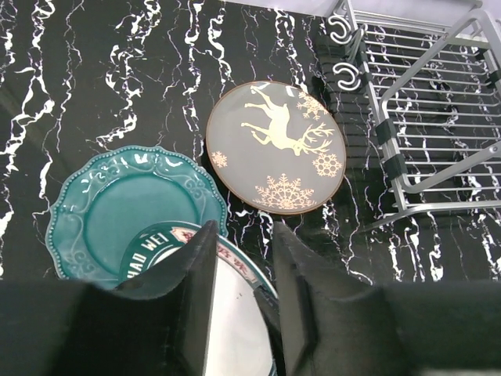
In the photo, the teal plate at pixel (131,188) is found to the left of the gripper.
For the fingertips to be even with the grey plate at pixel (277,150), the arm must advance 26 cm.
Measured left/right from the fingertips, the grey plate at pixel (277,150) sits 4 cm right.
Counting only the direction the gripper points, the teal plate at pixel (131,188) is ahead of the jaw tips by 17 cm.
